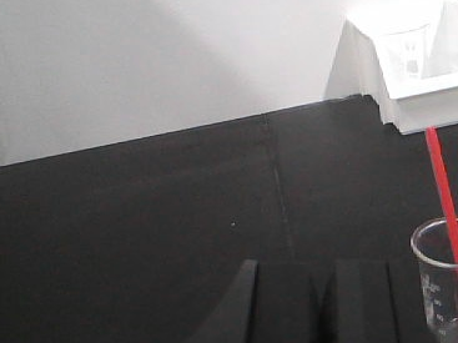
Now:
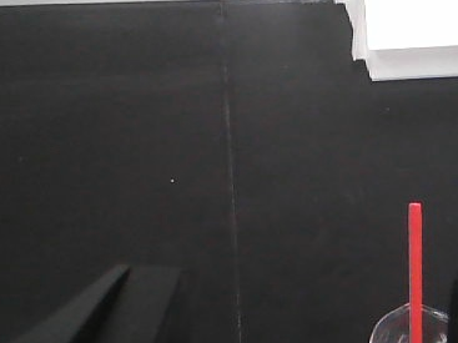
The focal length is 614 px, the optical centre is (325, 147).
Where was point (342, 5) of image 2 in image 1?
[368, 95]
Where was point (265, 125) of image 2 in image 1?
[310, 178]
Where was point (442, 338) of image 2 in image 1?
out of view
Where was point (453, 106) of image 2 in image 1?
out of view
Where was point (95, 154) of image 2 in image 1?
[164, 219]
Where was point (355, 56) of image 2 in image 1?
[384, 121]
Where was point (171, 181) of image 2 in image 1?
[232, 224]
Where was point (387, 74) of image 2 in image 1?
[414, 126]
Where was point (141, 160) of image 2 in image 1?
[204, 216]
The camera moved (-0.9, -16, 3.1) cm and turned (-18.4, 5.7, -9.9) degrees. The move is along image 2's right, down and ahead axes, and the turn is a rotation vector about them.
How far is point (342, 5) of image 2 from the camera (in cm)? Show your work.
In image 1: (368, 95)
Lens distortion: small
Corrected for the turn = (368, 95) rotated by (18.4, -5.7, 9.9) degrees = (335, -112)
Disparity in y = -112 − 5 = -117 px
Pixels from centre = -112 − 147 = -259 px
Depth = (focal length × move down − pixels from centre × move ahead) ÷ disparity = (614 × (-16) − (-259) × 3.1) ÷ (-117) = (-9824 − (-802.9)) ÷ (-117) = -9021.1 ÷ (-117) = 77.1 cm
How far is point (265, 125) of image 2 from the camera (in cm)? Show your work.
In image 1: (310, 178)
Lens distortion: small
Corrected for the turn = (310, 178) rotated by (18.4, -5.7, 9.9) degrees = (259, -32)
Disparity in y = -32 − 125 = -157 px
Pixels from centre = -32 − 147 = -179 px
Depth = (focal length × move down − pixels from centre × move ahead) ÷ disparity = (614 × (-16) − (-179) × 3.1) ÷ (-157) = (-9824 − (-554.9)) ÷ (-157) = -9269.1 ÷ (-157) = 59.0 cm
